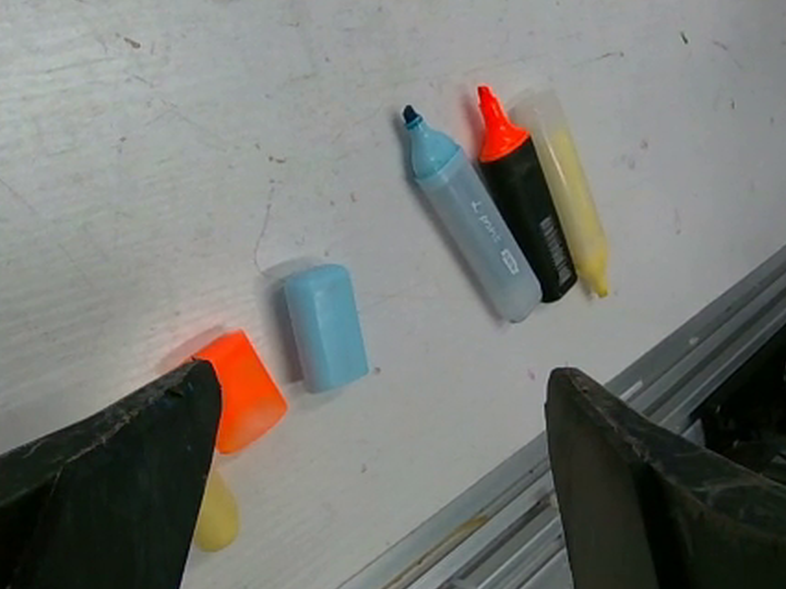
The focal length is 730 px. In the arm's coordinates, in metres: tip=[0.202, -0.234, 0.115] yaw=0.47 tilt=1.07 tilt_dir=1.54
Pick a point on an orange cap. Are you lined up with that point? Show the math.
Orange cap: pixel (253, 399)
Going straight down, the gripper lands at: (175, 351)
Gap right in the image ≈ 0.020 m
Gap up in the image ≈ -0.016 m
Image right, in the arm's axes = (cos(yaw), sin(yaw)) = (cos(0.47), sin(0.47)) = (0.892, 0.453)
Image up, in the arm's axes = (-sin(yaw), cos(yaw)) = (-0.453, 0.892)
Move = gap right × image right + gap up × image up = 0.020 × (0.892, 0.453) + (-0.016) × (-0.453, 0.892) = (0.025, -0.005) m
Goal = tip + move = (0.202, -0.234) + (0.025, -0.005) = (0.227, -0.239) m
Distance to move = √(0.025² + (-0.005)²) = 0.025 m
Lined up (within 0.02 m)? 0.025 ≥ 0.02, so no
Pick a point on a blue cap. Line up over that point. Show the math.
Blue cap: pixel (321, 307)
Going straight down, the gripper lands at: (175, 351)
Gap right in the image ≈ 0.043 m
Gap up in the image ≈ 0.013 m
Image right, in the arm's axes = (cos(yaw), sin(yaw)) = (cos(0.47), sin(0.47)) = (0.892, 0.453)
Image up, in the arm's axes = (-sin(yaw), cos(yaw)) = (-0.453, 0.892)
Move = gap right × image right + gap up × image up = 0.043 × (0.892, 0.453) + 0.013 × (-0.453, 0.892) = (0.032, 0.031) m
Goal = tip + move = (0.202, -0.234) + (0.032, 0.031) = (0.234, -0.203) m
Distance to move = √(0.032² + 0.031²) = 0.045 m
Lined up before moving (within 0.02 m)? 0.045 ≥ 0.02, so no
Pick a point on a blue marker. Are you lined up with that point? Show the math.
Blue marker: pixel (458, 196)
Going straight down, the gripper lands at: (175, 351)
Gap right in the image ≈ 0.107 m
Gap up in the image ≈ 0.056 m
Image right, in the arm's axes = (cos(yaw), sin(yaw)) = (cos(0.47), sin(0.47)) = (0.892, 0.453)
Image up, in the arm's axes = (-sin(yaw), cos(yaw)) = (-0.453, 0.892)
Move = gap right × image right + gap up × image up = 0.107 × (0.892, 0.453) + 0.056 × (-0.453, 0.892) = (0.070, 0.098) m
Goal = tip + move = (0.202, -0.234) + (0.070, 0.098) = (0.272, -0.136) m
Distance to move = √(0.070² + 0.098²) = 0.120 m
Lined up (within 0.02 m)? 0.120 ≥ 0.02, so no
